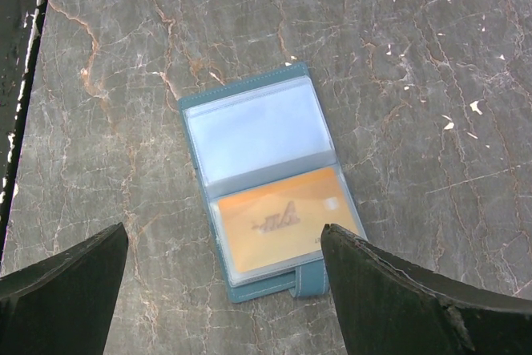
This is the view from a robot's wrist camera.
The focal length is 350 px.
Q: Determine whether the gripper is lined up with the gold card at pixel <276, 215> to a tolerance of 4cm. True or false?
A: false
